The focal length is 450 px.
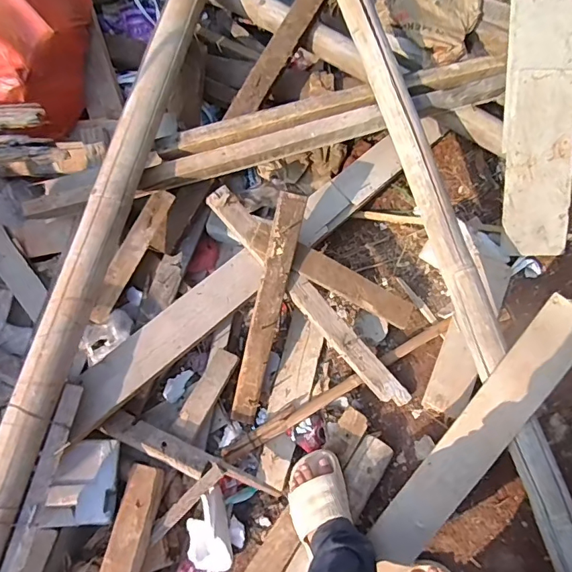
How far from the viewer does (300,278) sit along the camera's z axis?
108.0cm

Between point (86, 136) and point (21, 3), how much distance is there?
30.6 centimetres

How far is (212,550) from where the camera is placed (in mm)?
1026

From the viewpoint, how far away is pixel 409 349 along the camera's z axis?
46.21 inches

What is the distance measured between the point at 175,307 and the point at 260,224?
0.28 m

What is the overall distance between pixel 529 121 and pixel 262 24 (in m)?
0.77

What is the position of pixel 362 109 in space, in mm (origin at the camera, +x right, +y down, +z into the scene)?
(189, -433, 1110)

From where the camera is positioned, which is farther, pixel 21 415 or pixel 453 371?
pixel 453 371

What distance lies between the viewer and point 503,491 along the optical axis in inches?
39.75

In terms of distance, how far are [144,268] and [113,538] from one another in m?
0.64

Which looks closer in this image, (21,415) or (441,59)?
(21,415)

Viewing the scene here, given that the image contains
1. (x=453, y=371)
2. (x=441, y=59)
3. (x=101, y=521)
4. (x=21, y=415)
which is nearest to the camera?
(x=21, y=415)

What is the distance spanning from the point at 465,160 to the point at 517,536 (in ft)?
3.21

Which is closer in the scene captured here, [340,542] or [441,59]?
[340,542]

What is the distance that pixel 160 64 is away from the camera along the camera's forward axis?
1044 mm

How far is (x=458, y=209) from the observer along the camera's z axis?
1295 mm

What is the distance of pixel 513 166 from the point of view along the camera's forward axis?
3.716ft

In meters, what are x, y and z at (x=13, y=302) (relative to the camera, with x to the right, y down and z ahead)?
(-0.694, 0.042, 1.148)

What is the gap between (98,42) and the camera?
1220mm

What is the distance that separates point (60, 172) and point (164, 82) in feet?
1.39

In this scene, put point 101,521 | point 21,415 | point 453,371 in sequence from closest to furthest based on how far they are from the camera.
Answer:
point 21,415
point 101,521
point 453,371

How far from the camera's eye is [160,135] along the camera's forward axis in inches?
44.17

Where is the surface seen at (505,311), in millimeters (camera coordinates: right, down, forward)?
(560, 66, 1155)
